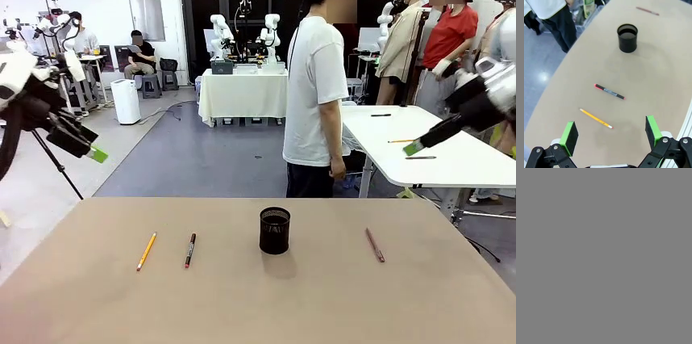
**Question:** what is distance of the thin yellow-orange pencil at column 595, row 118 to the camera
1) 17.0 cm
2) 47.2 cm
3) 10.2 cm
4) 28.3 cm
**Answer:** 2

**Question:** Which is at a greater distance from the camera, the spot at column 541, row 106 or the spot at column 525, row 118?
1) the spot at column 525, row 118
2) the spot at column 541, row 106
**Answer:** 1

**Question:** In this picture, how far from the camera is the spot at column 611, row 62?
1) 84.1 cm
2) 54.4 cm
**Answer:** 2

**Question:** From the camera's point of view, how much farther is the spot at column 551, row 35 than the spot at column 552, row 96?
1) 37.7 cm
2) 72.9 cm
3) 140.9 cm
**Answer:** 3

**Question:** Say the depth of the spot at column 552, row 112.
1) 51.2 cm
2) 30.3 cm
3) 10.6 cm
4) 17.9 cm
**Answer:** 1

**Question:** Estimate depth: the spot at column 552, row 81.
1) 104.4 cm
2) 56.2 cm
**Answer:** 2

